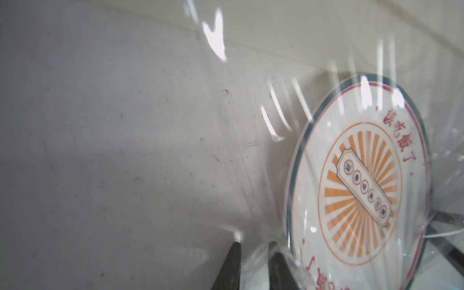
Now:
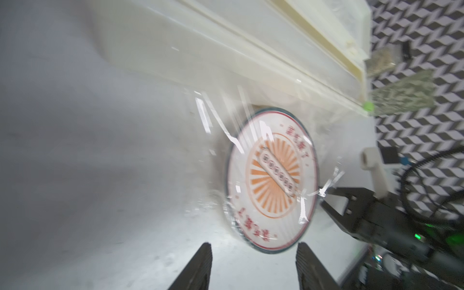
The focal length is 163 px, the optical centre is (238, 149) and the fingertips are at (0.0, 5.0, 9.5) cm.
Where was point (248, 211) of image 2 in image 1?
[320, 262]
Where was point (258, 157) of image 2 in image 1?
[337, 167]
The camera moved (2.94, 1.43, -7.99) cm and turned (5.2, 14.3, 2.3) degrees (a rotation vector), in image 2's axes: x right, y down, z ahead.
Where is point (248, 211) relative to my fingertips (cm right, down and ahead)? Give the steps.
Same point in image 1: (320, 262)
Lens distortion: small
With the camera's turn undone = (320, 262) rotated by (-5.2, -14.3, -2.3) degrees = (282, 271)
Shift in y = 271 − 211 = 60 px
Pixels from centre = 271 − 149 = 122 px
Depth = (focal length × move down − pixels from centre × move ahead) ÷ shift = (163 × 1.43 − 122 × (-7.99)) ÷ 60 = (233.09 − (-974.78)) ÷ 60 = 1207.87 ÷ 60 = 20.1 cm
Right of the camera ≈ 1.3 cm
Down from the camera ≈ 7.3 cm
From the fingertips = (right, down, depth) − fingertips = (1.3, 7.3, 20.1) − (0.0, 5.0, 9.5) = (1.3, 2.3, 10.6) cm
Between the fingers? no
